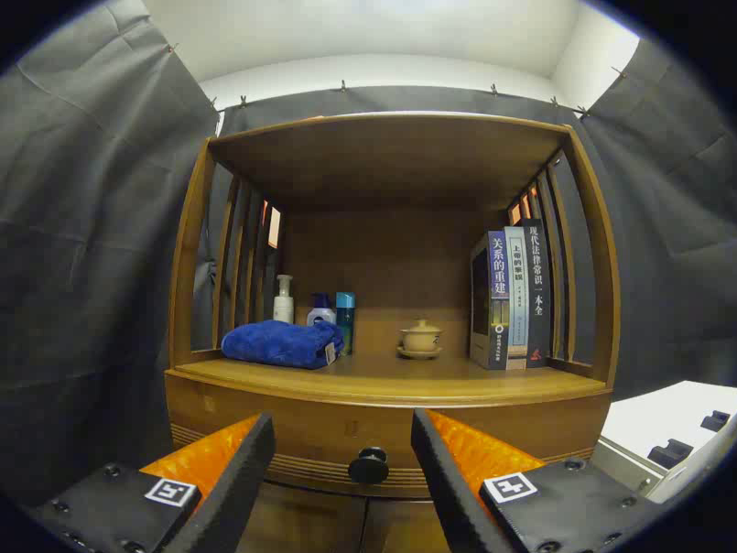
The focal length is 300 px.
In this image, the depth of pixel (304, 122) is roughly 0.373 m.
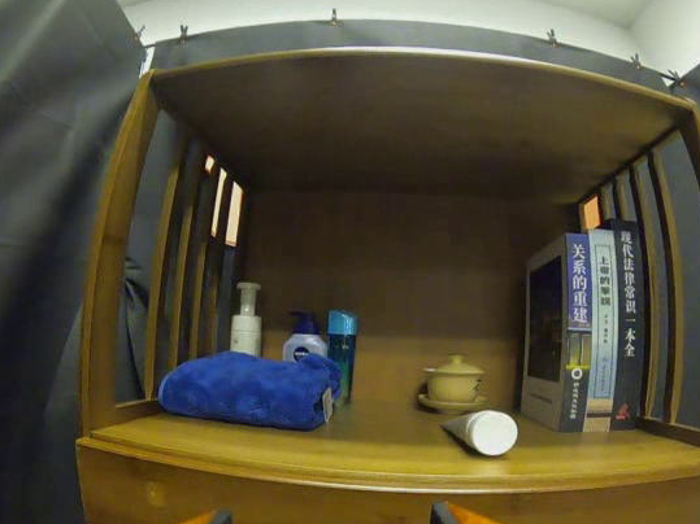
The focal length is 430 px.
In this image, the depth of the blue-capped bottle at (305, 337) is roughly 0.573 m.
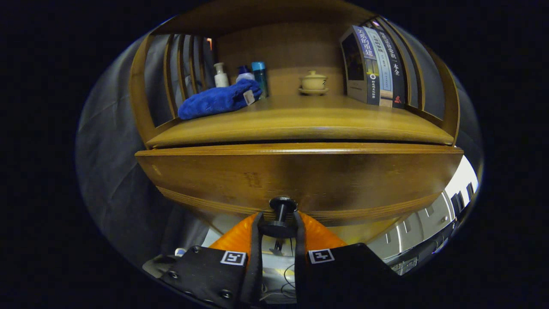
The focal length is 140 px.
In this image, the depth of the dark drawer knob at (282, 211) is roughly 0.123 m.
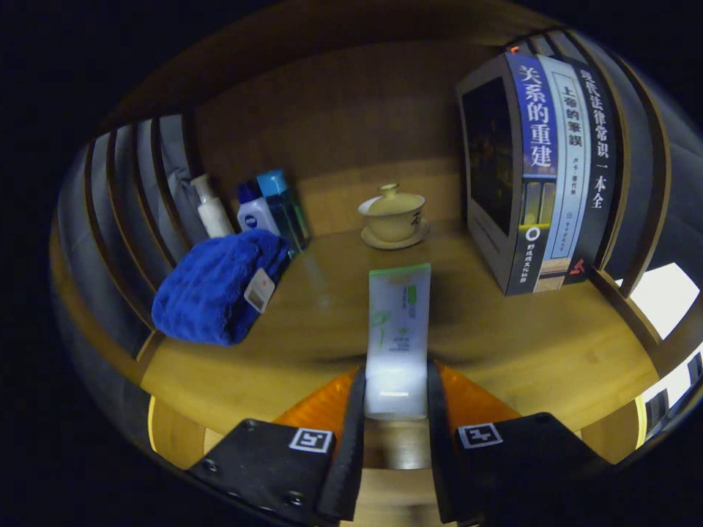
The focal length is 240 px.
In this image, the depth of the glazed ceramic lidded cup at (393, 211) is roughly 0.278 m.
